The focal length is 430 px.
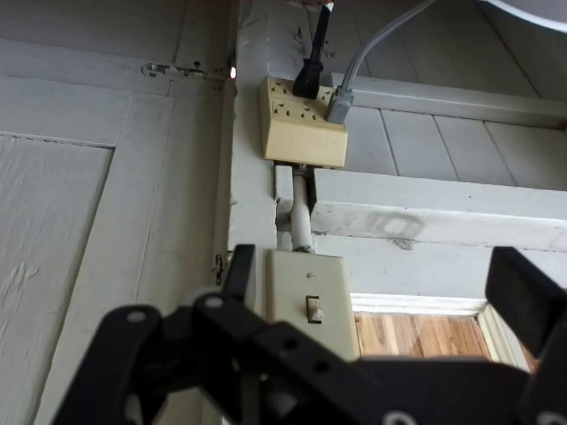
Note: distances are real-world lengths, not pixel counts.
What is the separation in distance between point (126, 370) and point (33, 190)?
414 mm

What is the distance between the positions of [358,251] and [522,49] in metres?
0.622

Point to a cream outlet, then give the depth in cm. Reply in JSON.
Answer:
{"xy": [306, 141], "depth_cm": 44.0}

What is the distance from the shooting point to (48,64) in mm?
560

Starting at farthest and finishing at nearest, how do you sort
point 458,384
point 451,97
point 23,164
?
point 451,97, point 23,164, point 458,384

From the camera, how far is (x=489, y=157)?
0.606m

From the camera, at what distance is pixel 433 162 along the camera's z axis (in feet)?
1.892

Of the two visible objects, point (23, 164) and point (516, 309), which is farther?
point (23, 164)

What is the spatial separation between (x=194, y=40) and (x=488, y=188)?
0.470 meters

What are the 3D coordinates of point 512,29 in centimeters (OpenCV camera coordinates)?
(45.0, -36.1, 84.8)

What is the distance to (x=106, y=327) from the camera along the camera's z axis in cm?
10.3

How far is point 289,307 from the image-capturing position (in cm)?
33.4

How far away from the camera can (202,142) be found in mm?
531

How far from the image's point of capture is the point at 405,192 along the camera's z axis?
0.443 meters

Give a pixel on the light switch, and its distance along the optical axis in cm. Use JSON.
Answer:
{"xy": [310, 288], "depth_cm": 34.9}

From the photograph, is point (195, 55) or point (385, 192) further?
point (195, 55)

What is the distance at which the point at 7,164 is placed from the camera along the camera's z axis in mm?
451

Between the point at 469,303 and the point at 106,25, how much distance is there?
24.19 inches

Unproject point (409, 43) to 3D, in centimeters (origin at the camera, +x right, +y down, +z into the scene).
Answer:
(22.7, -30.5, 77.9)
